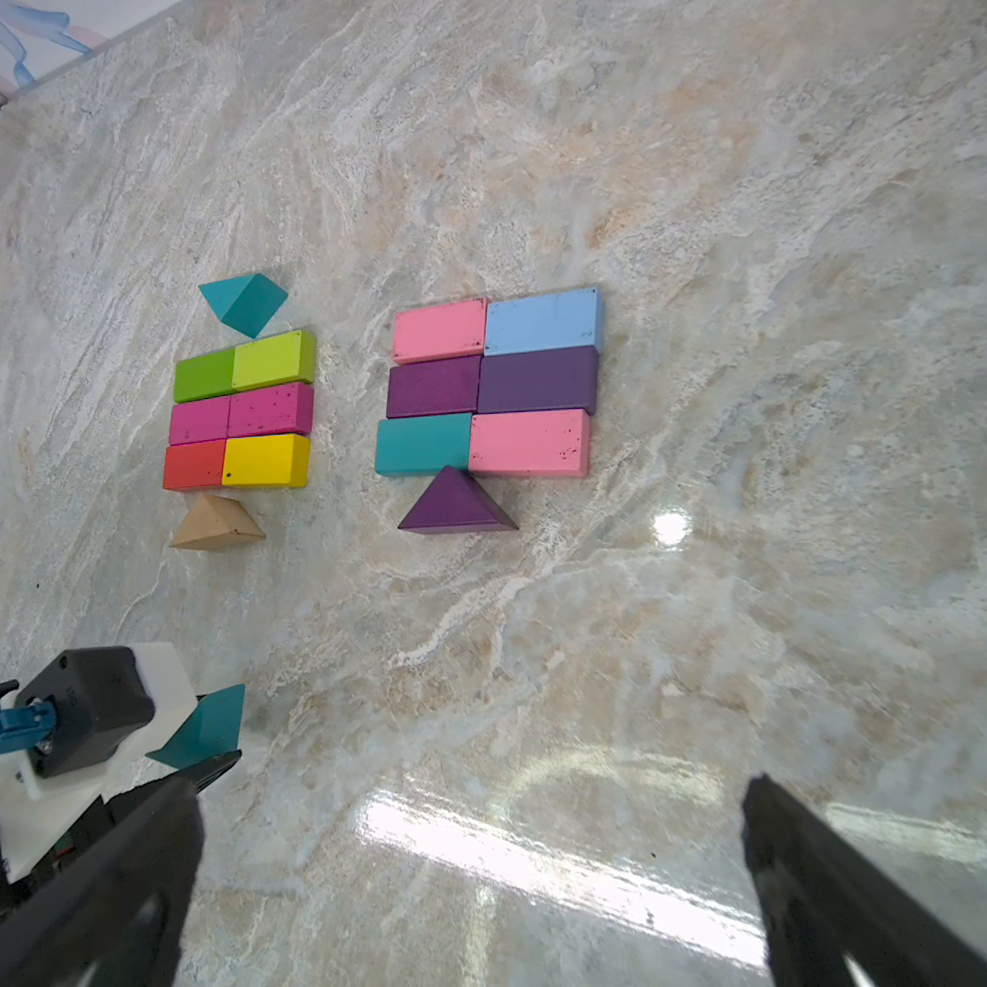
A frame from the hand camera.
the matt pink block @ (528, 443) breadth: 3cm
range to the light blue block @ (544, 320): 29cm
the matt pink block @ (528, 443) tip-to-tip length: 6cm
